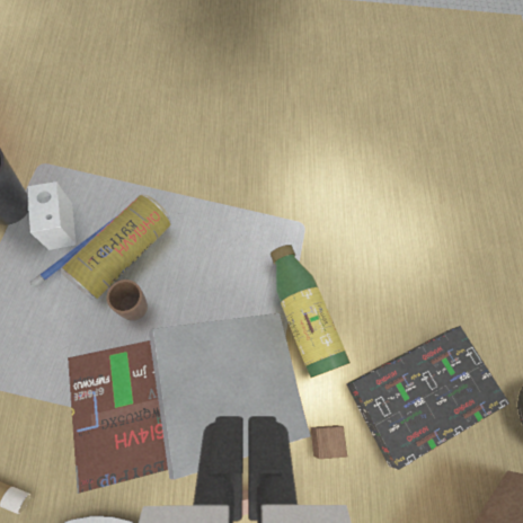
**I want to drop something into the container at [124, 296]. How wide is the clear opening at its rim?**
~3 cm

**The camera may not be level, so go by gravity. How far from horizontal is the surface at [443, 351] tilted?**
~0°

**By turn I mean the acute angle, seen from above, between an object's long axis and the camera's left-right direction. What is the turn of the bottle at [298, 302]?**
~69°

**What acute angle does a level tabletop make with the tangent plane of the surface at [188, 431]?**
~23°

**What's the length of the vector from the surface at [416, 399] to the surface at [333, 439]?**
~11 cm

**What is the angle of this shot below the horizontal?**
~70°

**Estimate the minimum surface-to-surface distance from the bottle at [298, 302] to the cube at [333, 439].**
~5 cm

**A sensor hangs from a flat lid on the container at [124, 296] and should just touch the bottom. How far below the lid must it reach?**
~5 cm

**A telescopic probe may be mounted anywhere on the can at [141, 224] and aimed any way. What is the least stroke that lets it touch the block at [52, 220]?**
~3 cm

